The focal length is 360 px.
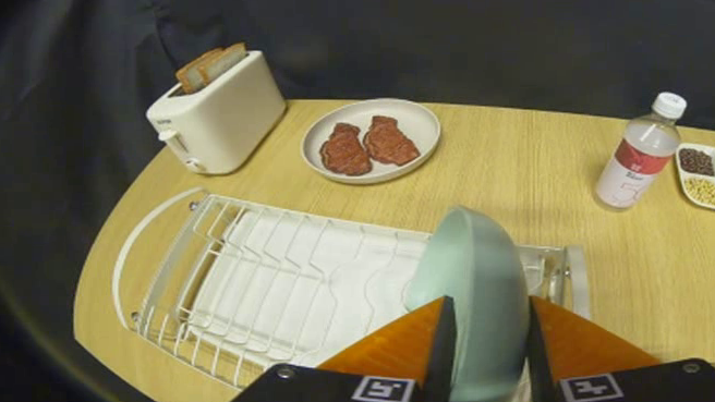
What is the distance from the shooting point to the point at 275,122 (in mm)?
569

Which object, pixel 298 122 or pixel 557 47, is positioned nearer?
pixel 557 47

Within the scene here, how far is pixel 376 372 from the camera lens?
0.302 ft

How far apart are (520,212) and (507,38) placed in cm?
28.4

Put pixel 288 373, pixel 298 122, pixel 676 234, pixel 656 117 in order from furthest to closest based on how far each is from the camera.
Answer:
1. pixel 298 122
2. pixel 676 234
3. pixel 656 117
4. pixel 288 373

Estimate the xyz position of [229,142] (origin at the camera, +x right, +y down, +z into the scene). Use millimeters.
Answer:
(-190, -90, 487)

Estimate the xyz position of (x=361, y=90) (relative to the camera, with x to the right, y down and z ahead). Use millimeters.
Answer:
(-2, -213, 588)

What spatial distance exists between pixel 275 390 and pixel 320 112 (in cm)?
53.3

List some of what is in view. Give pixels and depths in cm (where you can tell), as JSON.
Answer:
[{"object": "pale green plate", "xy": [473, 285]}, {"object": "white toaster", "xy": [217, 117], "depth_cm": 45.1}, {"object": "capped bottle", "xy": [639, 155], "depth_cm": 26.3}, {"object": "white wire dish rack", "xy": [261, 285]}, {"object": "small clear basket", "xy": [569, 277]}, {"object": "wooden table", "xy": [697, 296], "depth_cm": 25.1}]

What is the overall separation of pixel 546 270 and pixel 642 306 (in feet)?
0.421

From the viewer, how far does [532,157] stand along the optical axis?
42.1cm

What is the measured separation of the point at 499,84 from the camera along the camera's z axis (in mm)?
484

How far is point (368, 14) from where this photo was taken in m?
0.470

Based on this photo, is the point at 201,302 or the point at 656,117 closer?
the point at 656,117

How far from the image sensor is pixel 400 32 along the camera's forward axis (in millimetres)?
475

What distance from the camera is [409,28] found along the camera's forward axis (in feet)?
1.526

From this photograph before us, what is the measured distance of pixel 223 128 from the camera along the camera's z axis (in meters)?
0.468

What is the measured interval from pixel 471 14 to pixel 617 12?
206 millimetres
